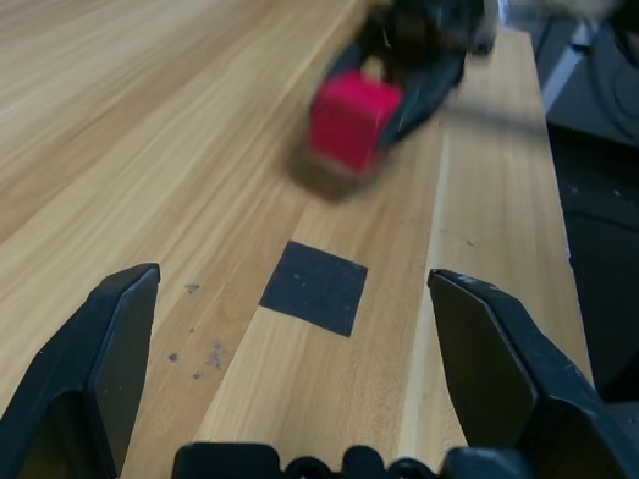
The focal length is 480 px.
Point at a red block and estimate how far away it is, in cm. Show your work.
Location: (353, 106)
Endpoints: (335, 161), (367, 78)
Apparent span = sqrt((367 - 335)^2 + (161 - 78)^2) = 89 px
Actual span: about 5.5 cm
Distance = focal length * actual span / apparent span = 480 * 5.5 / 89 = 29.7 cm
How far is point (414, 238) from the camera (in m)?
0.303
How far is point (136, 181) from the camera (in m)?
0.307
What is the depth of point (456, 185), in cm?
35.4
